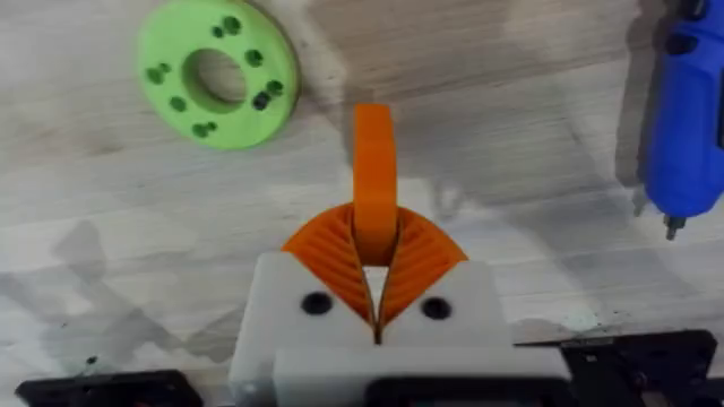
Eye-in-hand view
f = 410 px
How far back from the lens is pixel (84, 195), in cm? That's 31.3 centimetres.
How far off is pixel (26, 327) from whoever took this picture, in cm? It's roughly 40.5 centimetres from the lens.
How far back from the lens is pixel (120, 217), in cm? The depth is 32.3 centimetres.
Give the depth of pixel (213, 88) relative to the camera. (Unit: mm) Roughly 258 millimetres.
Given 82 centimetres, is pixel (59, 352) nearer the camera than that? Yes
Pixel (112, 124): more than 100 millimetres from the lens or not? Yes
